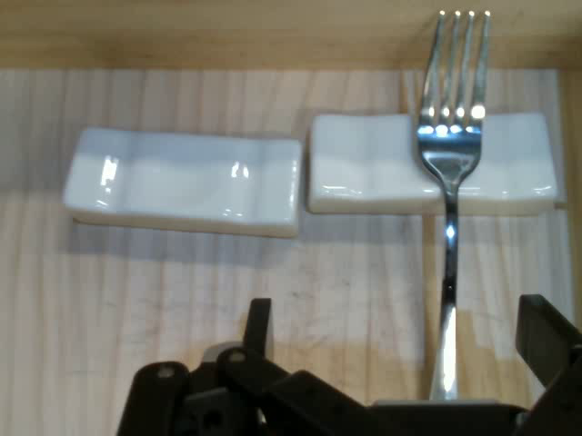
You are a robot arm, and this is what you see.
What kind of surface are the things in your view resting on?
Light-coloured wood
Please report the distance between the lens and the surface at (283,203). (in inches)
9.4
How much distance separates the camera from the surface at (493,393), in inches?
9.2
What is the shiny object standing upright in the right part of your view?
It is a metal fork.
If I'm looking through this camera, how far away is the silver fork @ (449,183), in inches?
9.2
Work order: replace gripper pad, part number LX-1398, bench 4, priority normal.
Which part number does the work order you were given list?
LX-1398
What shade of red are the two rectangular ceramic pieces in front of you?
They're white, not red.
